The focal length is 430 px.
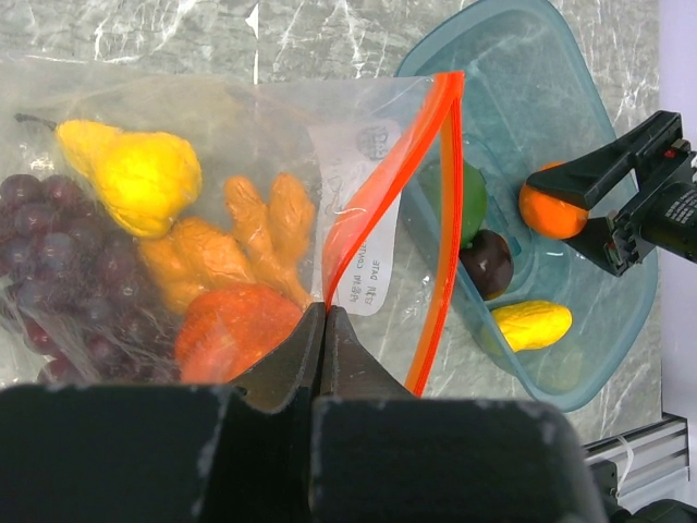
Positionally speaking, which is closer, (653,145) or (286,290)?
(286,290)

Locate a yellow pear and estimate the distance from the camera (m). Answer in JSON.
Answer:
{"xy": [137, 174], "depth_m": 0.246}

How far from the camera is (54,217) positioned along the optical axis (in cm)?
23.9

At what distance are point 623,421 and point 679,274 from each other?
24.4 centimetres

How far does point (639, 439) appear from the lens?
1.905ft

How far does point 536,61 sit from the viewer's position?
0.491 m

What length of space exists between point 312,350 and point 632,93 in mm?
681

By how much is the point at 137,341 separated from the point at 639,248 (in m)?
0.420

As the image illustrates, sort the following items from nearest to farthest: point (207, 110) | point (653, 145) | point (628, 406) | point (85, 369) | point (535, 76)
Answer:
point (85, 369) < point (207, 110) < point (653, 145) < point (535, 76) < point (628, 406)

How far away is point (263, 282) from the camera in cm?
26.3

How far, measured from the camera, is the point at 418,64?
31.6cm

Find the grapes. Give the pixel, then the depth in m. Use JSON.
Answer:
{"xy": [45, 251], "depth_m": 0.232}

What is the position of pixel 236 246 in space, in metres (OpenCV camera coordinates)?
(-0.069, -0.011, 0.268)

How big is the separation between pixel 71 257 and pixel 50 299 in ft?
0.082

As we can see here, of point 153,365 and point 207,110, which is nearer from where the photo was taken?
point 153,365

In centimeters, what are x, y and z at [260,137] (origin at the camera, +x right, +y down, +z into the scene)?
(-6.8, -10.0, 33.6)

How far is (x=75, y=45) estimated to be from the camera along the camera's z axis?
0.279 metres

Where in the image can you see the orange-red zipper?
[444, 218]

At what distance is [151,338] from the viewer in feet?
0.842

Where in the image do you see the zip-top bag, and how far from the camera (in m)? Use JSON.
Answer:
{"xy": [273, 131], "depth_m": 0.339}

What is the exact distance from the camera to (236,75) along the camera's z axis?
1.081 feet
